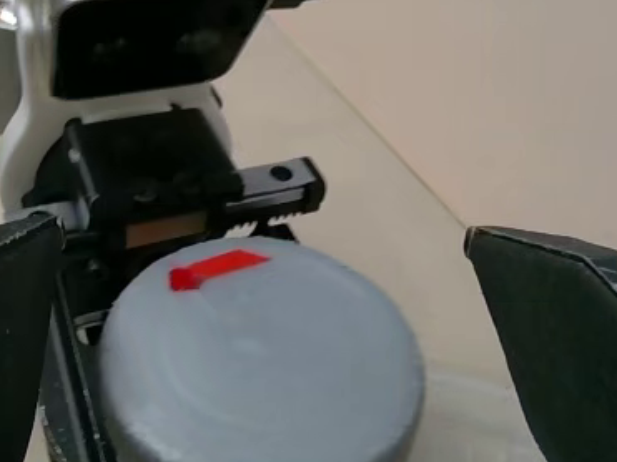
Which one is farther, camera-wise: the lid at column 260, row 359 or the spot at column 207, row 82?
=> spot at column 207, row 82
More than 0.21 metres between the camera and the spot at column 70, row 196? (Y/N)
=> N
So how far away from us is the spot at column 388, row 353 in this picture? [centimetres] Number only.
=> 10.6
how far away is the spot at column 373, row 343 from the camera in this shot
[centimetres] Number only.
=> 10.7
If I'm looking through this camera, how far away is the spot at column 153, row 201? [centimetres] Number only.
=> 14.3
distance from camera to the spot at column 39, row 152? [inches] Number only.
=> 6.3
